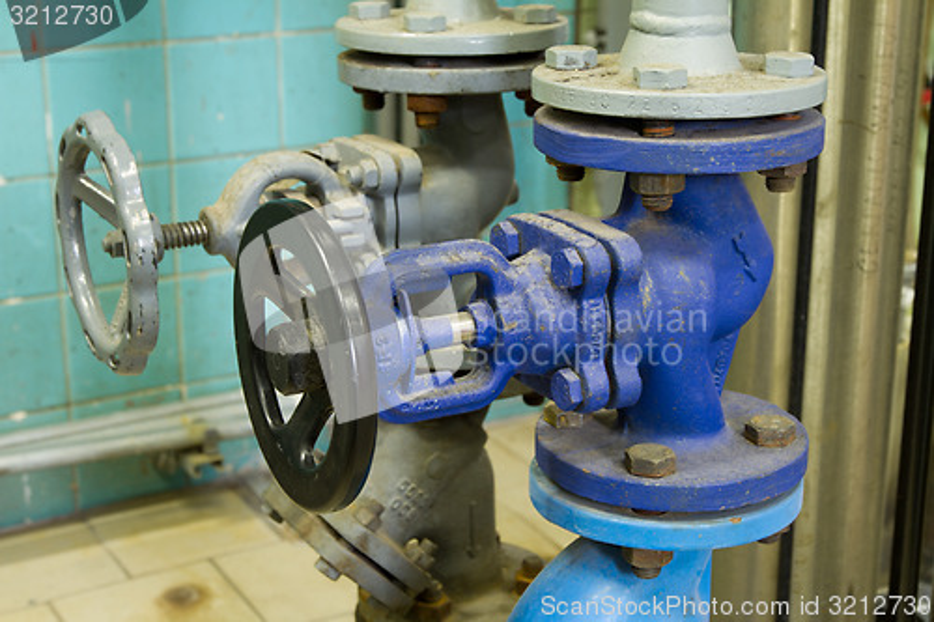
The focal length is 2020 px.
| length estimate for the hex nut near (x=660, y=77) | 0.028 m |
| the black handwheel near (x=290, y=357) actual length | 0.167 m |
| the rusty bolt near (x=656, y=189) depth estimate | 1.104 m |
| the hex nut near (x=660, y=77) z distance from camera | 1.085 m |
| the blue flange near (x=684, y=144) maximum length | 0.156 m |
